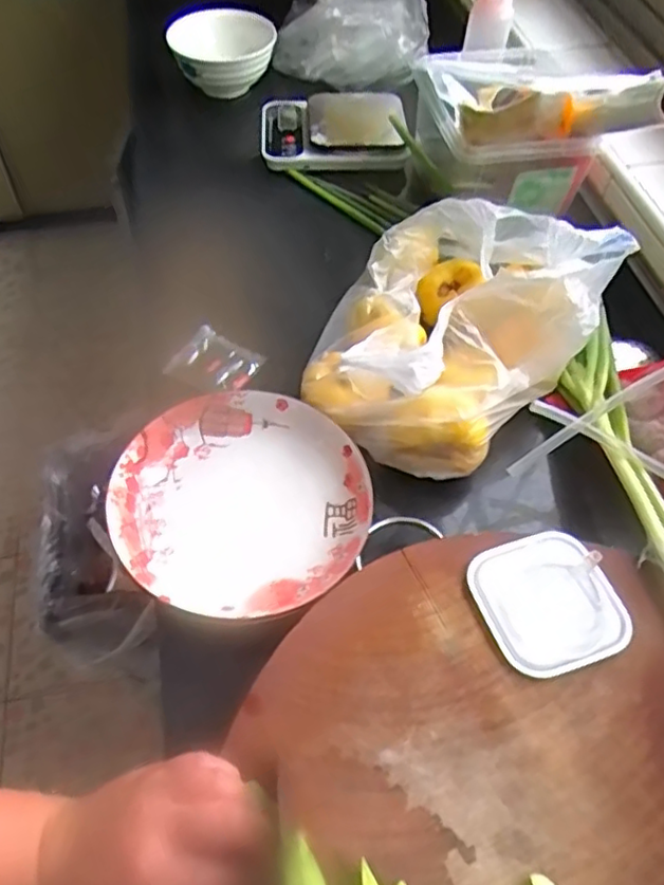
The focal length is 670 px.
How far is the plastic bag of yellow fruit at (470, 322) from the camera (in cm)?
57.7
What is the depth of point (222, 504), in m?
0.520
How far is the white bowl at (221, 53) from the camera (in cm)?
87.9
